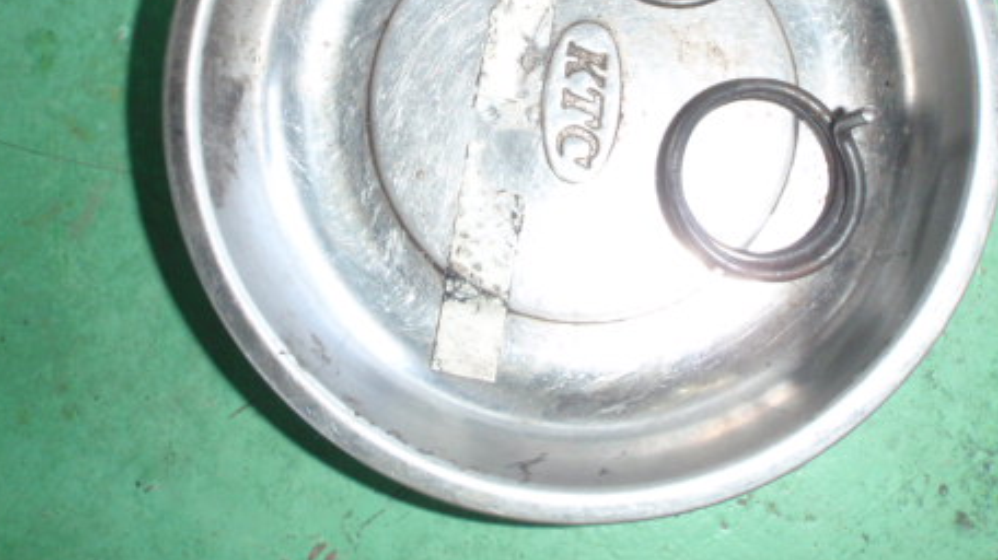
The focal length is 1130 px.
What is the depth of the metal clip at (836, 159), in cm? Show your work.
Edge pixels: (655, 179), (864, 179)
Physical span: about 4.1 cm
Apparent span = 864 - 655 = 209 px
Distance = focal length * physical span / apparent span = 1130 * 4.1 / 209 = 22.2 cm
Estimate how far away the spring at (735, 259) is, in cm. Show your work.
Edge pixels: (655, 179), (864, 179)
Physical span: about 4.1 cm
Apparent span = 864 - 655 = 209 px
Distance = focal length * physical span / apparent span = 1130 * 4.1 / 209 = 22.2 cm
